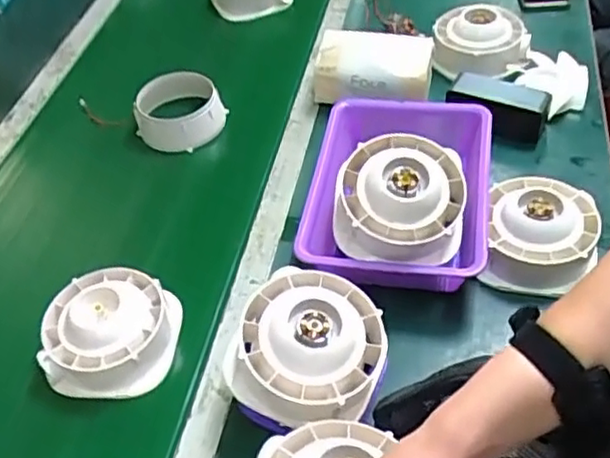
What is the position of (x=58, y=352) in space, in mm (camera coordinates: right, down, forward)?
(-251, 125, 667)

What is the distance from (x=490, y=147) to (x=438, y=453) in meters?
0.572

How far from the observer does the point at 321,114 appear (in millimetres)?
943

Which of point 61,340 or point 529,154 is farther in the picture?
point 529,154

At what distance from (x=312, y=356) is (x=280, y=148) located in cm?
40.5

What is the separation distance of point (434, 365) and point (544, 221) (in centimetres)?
19.1

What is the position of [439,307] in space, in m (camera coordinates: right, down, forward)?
(0.147, 0.085, 0.712)

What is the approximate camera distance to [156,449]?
744 millimetres

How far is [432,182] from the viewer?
0.668 metres

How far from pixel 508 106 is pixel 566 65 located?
0.398 feet

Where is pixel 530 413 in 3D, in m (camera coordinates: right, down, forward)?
(0.125, 0.103, 0.364)

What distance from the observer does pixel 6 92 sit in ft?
3.914

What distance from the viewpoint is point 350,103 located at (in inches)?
33.20

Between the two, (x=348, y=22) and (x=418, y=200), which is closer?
(x=418, y=200)

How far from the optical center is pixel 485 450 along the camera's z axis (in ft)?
1.175

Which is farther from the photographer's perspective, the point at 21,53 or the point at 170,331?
the point at 21,53

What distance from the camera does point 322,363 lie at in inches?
21.96

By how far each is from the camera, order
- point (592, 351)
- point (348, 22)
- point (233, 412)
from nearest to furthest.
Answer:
point (592, 351) → point (233, 412) → point (348, 22)

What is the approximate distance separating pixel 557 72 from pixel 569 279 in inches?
13.77

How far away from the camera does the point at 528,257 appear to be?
680mm

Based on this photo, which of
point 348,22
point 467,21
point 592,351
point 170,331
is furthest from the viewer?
point 348,22

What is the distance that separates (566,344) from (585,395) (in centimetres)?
2.9

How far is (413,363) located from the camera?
2.209 feet
